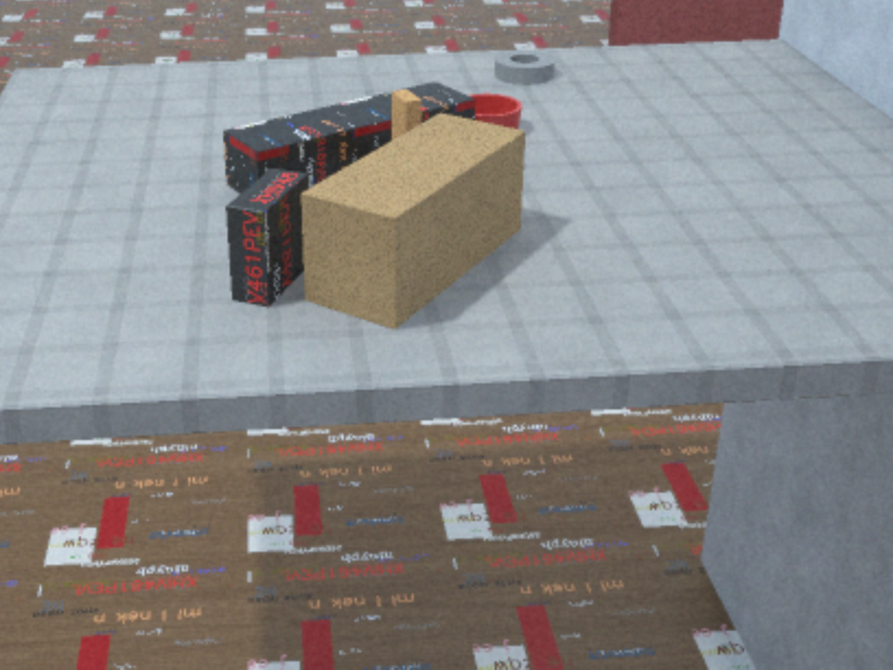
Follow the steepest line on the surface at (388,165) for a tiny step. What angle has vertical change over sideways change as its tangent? around 0 degrees
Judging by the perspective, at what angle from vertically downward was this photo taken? around 59 degrees
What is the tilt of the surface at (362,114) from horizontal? around 2 degrees
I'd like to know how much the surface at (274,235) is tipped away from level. around 90 degrees
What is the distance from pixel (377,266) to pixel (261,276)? around 0.090 metres
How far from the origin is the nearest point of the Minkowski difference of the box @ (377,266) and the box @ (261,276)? around 0.020 metres
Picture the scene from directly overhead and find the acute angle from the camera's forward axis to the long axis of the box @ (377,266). around 29 degrees
